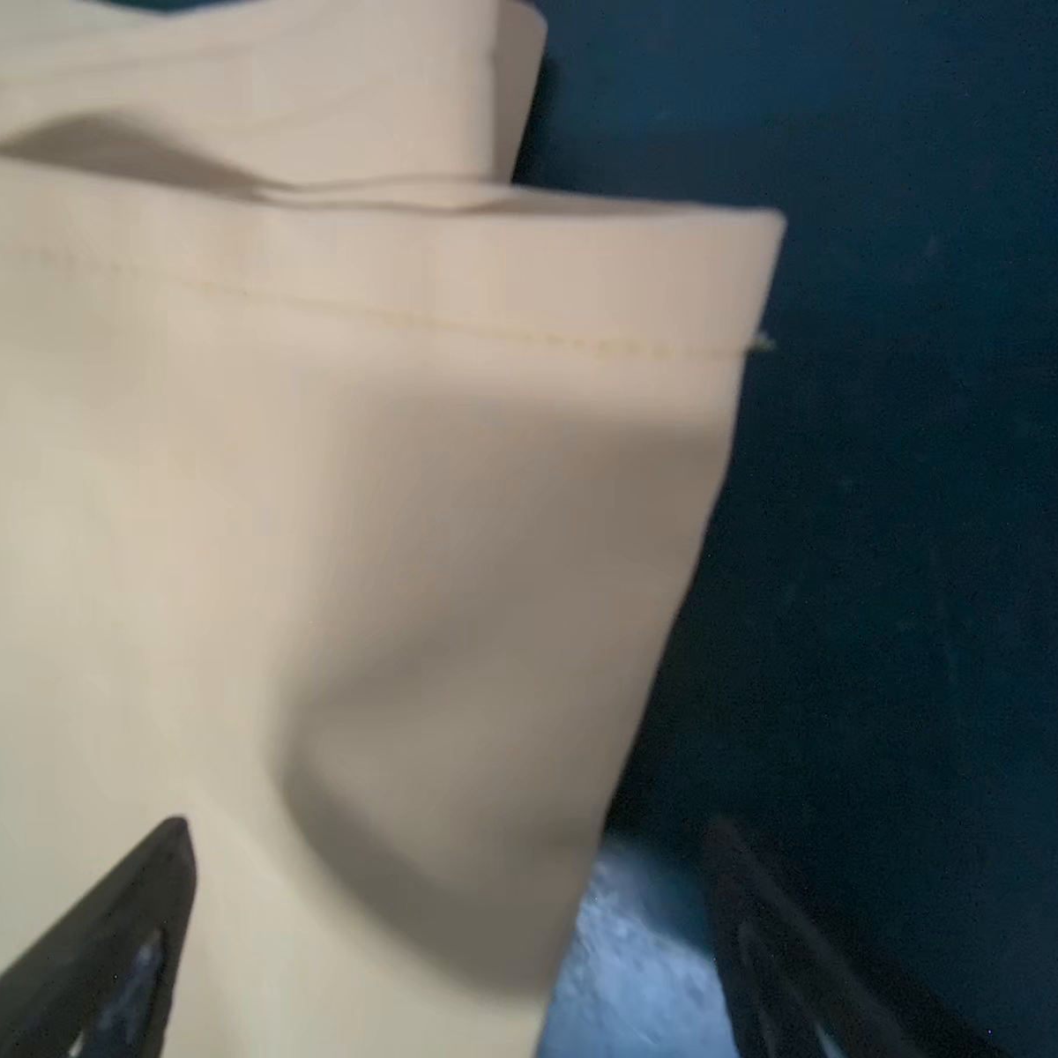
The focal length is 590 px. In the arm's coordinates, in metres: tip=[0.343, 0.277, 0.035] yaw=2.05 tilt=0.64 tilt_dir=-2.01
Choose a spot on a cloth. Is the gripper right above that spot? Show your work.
Cloth: pixel (189, 438)
Where the gripper would land: (482, 795)
Offset right in the image ≈ -0.046 m
Offset up in the image ≈ 0.063 m
Image right, in the arm's axes = (cos(yaw), sin(yaw)) = (cos(2.05), sin(2.05)) = (-0.461, 0.887)
Image up, in the arm's axes = (-sin(yaw), cos(yaw)) = (-0.887, -0.461)
Move = offset right · image right + offset up · image up = -0.046 · (-0.461, 0.887) + 0.063 · (-0.887, -0.461) = (-0.035, -0.070) m
Goal = tip + move = (0.343, 0.277) + (-0.035, -0.070) = (0.308, 0.207) m
Distance to move = √((-0.035)² + (-0.070)²) = 0.078 m
Lined up (within 0.02 m)? 0.078 ≥ 0.02, so no
